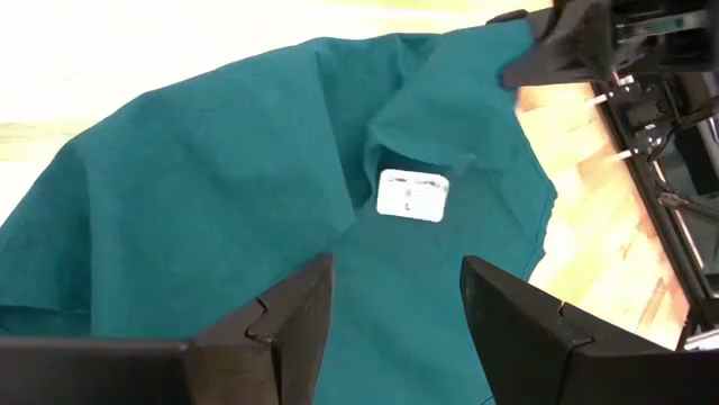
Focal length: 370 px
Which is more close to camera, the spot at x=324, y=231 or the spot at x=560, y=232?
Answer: spot at x=324, y=231
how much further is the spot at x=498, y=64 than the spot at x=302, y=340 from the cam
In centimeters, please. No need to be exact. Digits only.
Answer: 19
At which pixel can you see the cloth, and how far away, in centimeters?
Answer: x=396, y=295, 26 centimetres
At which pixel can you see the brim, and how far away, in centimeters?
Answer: not in this picture
